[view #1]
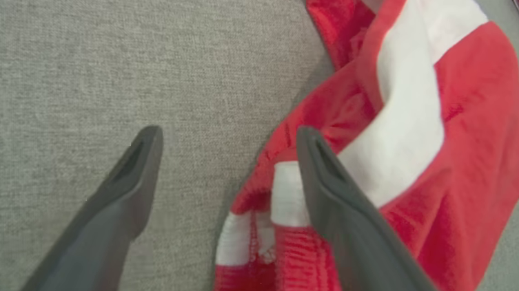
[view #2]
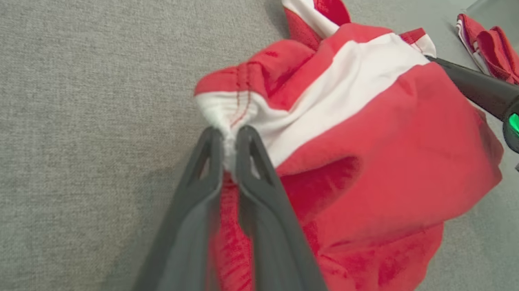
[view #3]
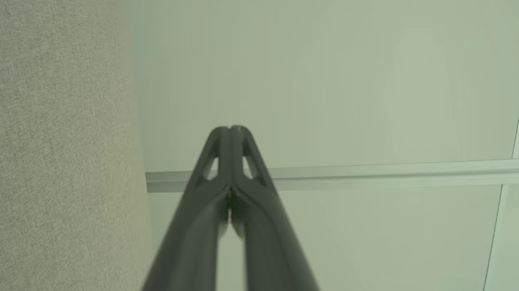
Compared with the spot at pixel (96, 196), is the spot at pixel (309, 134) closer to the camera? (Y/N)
N
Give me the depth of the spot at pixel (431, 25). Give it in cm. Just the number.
79.2
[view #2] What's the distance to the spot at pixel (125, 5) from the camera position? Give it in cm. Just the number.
17.8
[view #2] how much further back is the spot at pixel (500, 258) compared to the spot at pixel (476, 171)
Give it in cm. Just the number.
6.7
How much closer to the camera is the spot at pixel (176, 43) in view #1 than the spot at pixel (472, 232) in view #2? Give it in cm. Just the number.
14.4
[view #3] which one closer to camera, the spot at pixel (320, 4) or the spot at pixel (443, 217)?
spot at pixel (320, 4)
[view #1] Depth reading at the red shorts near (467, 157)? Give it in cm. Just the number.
15.6
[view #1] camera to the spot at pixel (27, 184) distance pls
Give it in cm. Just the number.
10.1
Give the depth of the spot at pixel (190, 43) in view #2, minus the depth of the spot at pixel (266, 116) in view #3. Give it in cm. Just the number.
-65.2
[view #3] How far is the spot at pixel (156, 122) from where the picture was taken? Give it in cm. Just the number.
82.8
